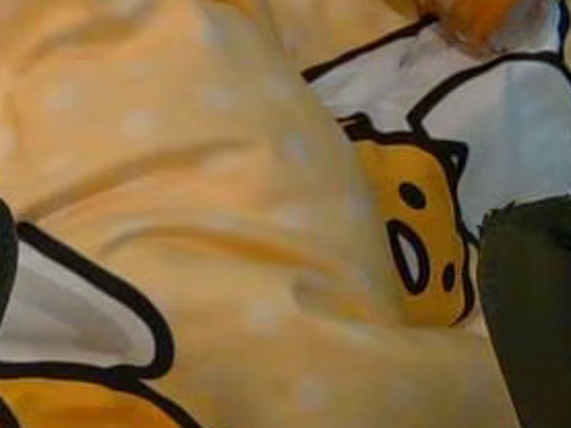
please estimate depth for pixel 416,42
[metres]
It's roughly 0.360 metres from the lens.
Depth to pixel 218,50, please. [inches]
Around 11.2 inches.
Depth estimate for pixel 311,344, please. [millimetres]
Pixel 311,344 sits about 253 millimetres away.
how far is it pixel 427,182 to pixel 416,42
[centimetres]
Looks like 6.5 centimetres.
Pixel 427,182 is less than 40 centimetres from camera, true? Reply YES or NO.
YES
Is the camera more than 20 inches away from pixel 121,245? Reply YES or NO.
NO
